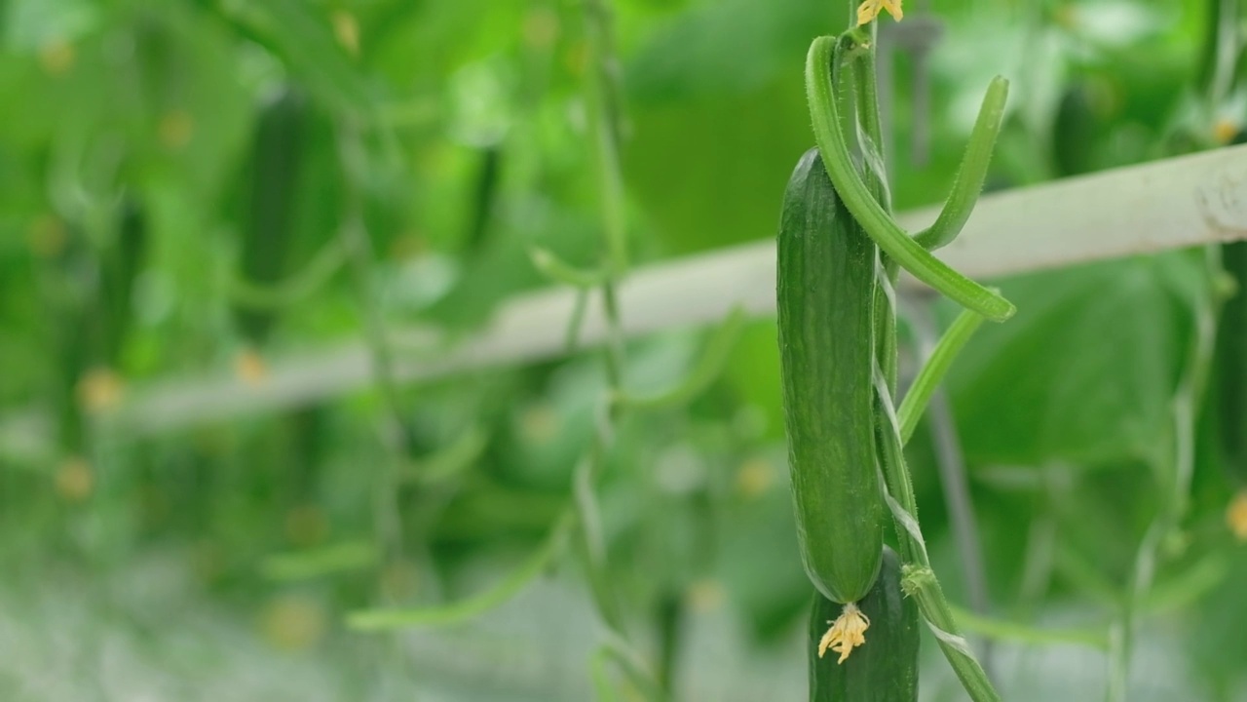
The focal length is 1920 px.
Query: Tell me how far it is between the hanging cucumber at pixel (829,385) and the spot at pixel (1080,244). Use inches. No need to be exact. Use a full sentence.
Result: A string stretched from the hanging cucumber at pixel (829,385) to the spot at pixel (1080,244) would measure 8 inches.
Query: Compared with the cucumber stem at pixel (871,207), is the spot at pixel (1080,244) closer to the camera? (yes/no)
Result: No.
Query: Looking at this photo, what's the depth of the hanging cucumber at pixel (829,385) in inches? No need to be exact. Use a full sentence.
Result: The hanging cucumber at pixel (829,385) has a depth from the camera of 26 inches.
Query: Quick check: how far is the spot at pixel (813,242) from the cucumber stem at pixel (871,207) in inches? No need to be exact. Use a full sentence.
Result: The spot at pixel (813,242) and the cucumber stem at pixel (871,207) sit about 1 inch from each other.
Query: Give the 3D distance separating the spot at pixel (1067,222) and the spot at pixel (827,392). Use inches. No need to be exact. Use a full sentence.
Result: A string stretched from the spot at pixel (1067,222) to the spot at pixel (827,392) would measure 8 inches.
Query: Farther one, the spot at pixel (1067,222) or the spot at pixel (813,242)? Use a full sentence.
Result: Seen from the camera, of the spot at pixel (1067,222) and the spot at pixel (813,242) the further one is the spot at pixel (1067,222).
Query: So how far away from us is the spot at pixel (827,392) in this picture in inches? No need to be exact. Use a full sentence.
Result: The spot at pixel (827,392) lies at roughly 26 inches from the camera.
